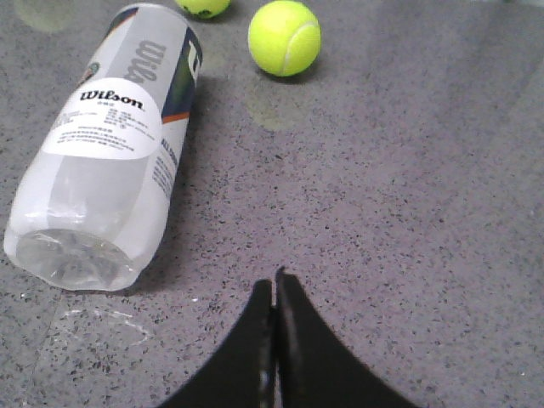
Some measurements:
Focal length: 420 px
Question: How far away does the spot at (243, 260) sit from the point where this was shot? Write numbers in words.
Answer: Ten inches

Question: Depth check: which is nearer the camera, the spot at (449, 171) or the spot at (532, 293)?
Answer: The spot at (532, 293)

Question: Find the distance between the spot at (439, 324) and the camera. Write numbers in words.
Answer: Ten inches

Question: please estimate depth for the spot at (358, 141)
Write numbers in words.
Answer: Fourteen inches

